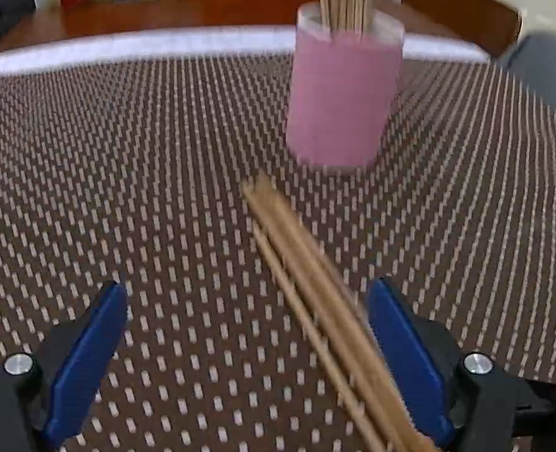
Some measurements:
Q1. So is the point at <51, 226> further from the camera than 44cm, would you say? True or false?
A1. False

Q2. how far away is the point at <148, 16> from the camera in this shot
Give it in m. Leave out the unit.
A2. 0.546

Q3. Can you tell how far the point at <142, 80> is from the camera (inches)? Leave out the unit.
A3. 14.9

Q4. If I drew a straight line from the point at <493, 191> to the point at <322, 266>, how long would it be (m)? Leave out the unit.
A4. 0.184

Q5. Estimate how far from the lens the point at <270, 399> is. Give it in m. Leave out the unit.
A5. 0.179

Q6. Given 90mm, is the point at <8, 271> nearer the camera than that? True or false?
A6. False

